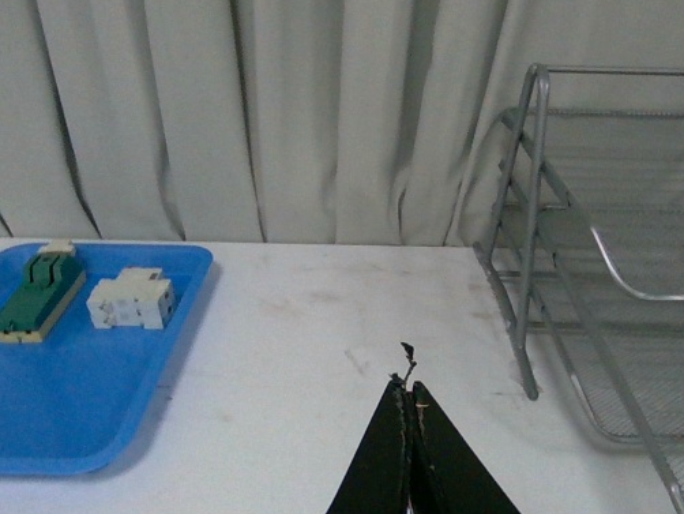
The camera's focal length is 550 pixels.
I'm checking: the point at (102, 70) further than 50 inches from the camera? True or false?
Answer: false
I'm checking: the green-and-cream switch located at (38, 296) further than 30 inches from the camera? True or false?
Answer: false
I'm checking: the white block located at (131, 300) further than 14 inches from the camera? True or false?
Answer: true
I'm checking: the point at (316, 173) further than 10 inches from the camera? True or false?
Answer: true
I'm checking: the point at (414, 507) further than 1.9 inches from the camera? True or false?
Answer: true
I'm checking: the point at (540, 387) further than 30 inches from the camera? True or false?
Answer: false
